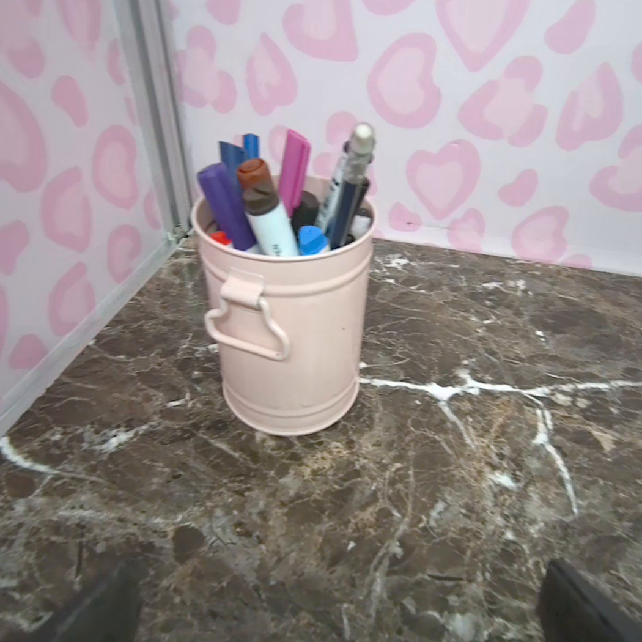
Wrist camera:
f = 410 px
1. Along the line the hand is pointing, how far ahead of the fingertips does the pink can lie? [centimetres] A rough figure will do.
12
2. left or right to line up w/ the pink can?
left
